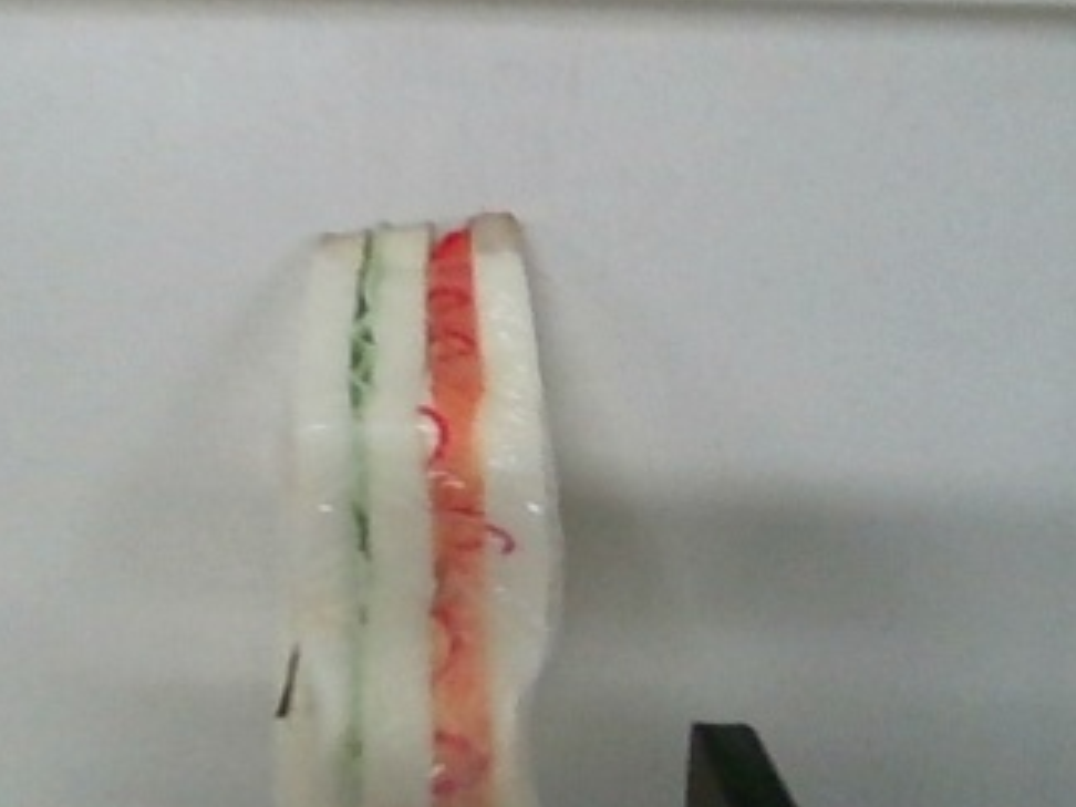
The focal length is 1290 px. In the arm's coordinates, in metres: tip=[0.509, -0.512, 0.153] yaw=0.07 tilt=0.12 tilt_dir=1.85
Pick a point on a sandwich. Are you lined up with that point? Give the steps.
Sandwich: at (420, 552)
Going straight down, the gripper lands at: (352, 610)
Error right in the image ≈ 0.012 m
Error up in the image ≈ 0.008 m
Image right, in the arm's axes = (cos(yaw), sin(yaw)) = (cos(0.07), sin(0.07)) = (0.998, 0.070)
Image up, in the arm's axes = (-sin(yaw), cos(yaw)) = (-0.070, 0.998)
Move = error right * image right + error up * image up = 0.012 * (0.998, 0.070) + 0.008 * (-0.070, 0.998) = (0.011, 0.009) m
Target = tip + move = (0.509, -0.512) + (0.011, 0.009) = (0.520, -0.503) m
Distance to move = sqrt(0.011^2 + 0.009^2) = 0.014 m
Lined up (within 0.02 m)? 0.014 < 0.02, so yes
